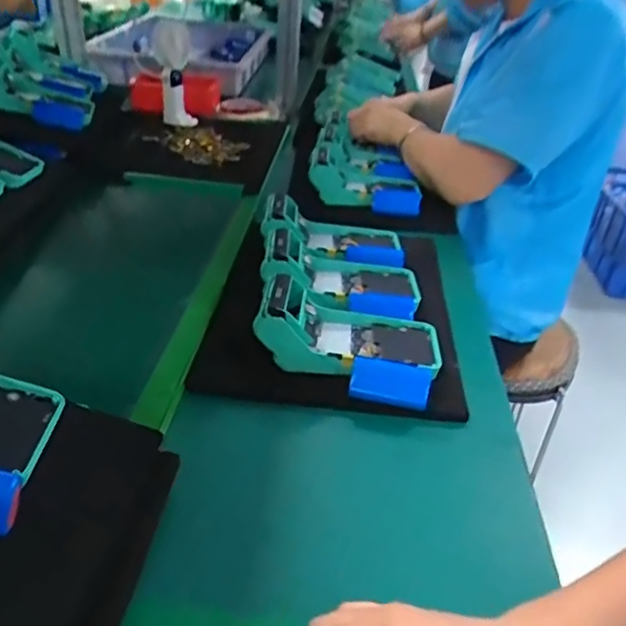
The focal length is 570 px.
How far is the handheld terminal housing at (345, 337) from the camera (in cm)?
51.8
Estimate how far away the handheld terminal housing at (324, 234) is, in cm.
69.7
